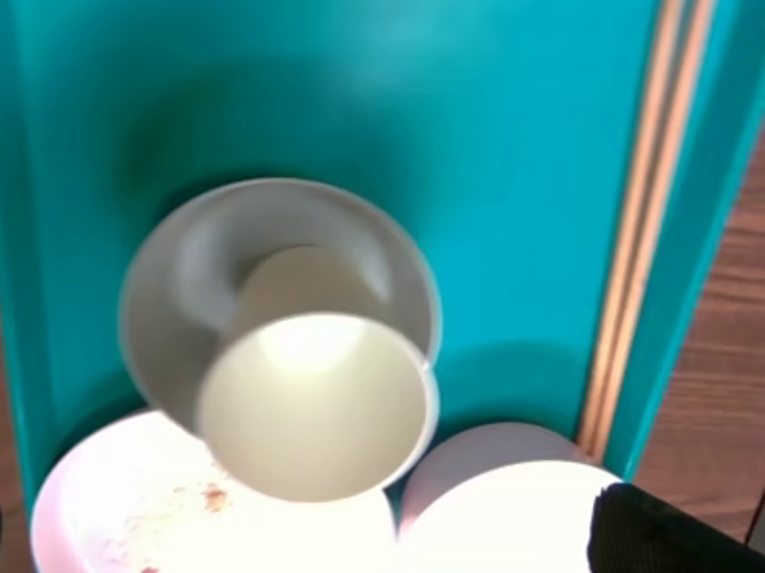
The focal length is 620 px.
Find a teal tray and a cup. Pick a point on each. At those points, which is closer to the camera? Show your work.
Teal tray: at (413, 73), depth ≈ 24.3 cm
Cup: at (319, 394), depth ≈ 20.0 cm
Comparison: 20.0 < 24.3
Closer to the camera: cup
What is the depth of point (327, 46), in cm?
23.9
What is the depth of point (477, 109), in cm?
24.9
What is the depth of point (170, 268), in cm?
24.4
